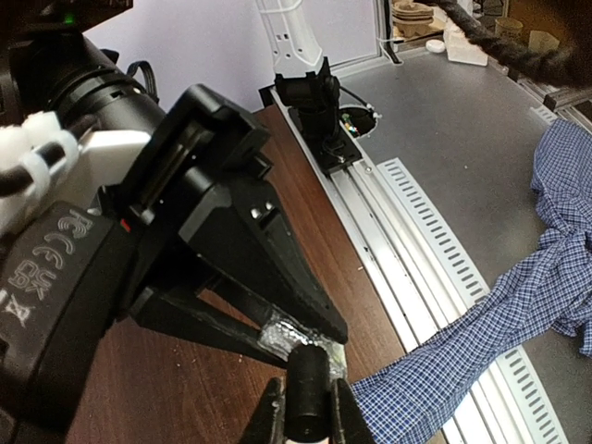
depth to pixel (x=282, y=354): 11 cm
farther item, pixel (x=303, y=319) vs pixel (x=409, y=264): Pixel (x=409, y=264)
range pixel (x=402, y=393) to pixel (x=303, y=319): 21 cm
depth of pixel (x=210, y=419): 32 cm
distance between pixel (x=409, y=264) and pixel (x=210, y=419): 31 cm
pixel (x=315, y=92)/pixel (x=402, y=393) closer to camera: Pixel (x=402, y=393)
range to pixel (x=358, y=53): 64 cm
